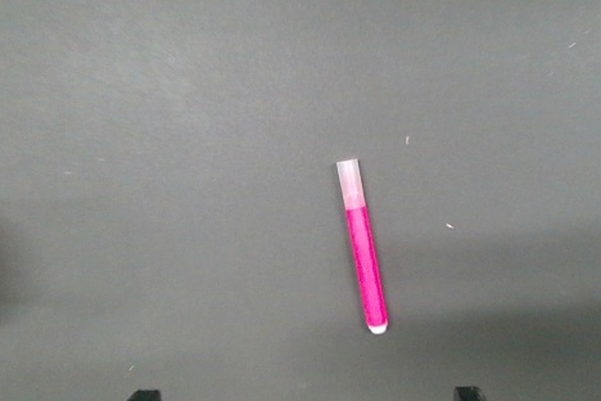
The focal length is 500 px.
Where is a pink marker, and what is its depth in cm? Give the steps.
Pixel: (361, 237)
Edges: (346, 160), (379, 333)
Apparent size = sqrt((379 - 346)**2 + (333 - 160)**2) = 176 px
True size ~ 13.4 cm
Distance = focal length * true size / apparent size = 500 * 13.4 / 176 = 38.1 cm
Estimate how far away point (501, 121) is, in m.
0.368
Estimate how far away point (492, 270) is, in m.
0.386
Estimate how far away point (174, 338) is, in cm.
39.1
